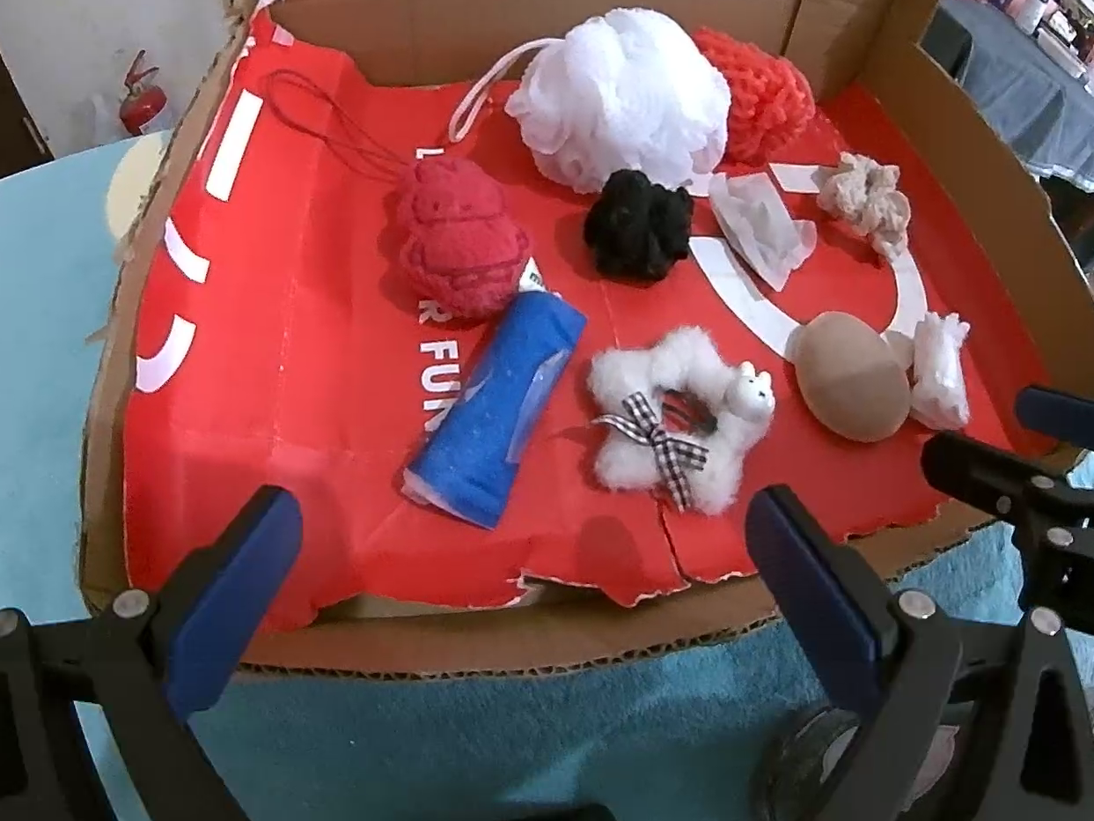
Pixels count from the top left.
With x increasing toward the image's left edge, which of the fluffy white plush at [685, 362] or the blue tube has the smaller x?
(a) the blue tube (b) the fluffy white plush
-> b
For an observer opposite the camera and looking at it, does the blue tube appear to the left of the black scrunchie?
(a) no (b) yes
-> a
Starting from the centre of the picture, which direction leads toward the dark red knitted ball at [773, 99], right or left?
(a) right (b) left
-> a
